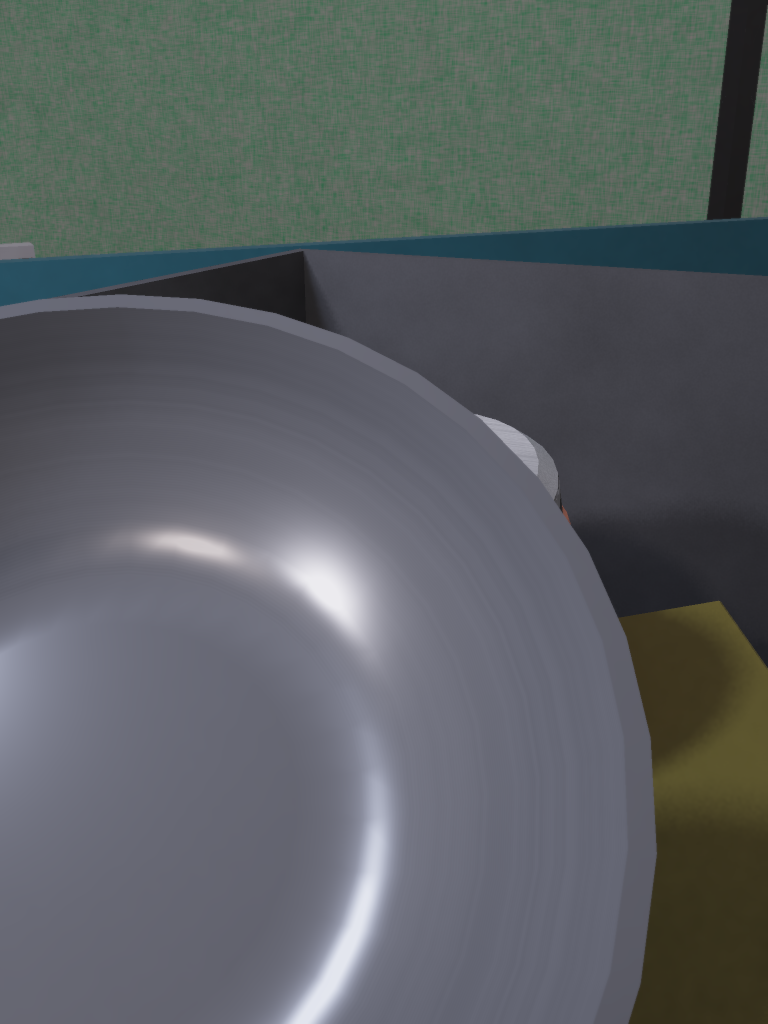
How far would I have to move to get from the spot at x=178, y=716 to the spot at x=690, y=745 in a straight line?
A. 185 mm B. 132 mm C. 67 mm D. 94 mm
B
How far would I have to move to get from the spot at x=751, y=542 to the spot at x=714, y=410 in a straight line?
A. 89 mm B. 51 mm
B
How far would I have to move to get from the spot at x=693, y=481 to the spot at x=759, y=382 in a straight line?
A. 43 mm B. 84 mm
A
